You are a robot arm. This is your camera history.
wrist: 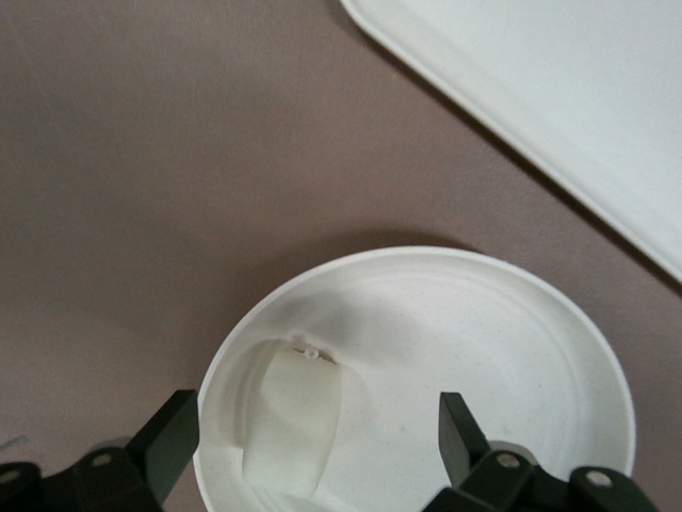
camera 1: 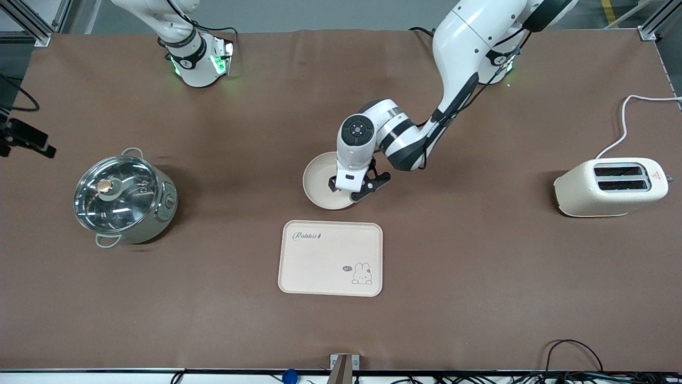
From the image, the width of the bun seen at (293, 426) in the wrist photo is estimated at 0.036m.
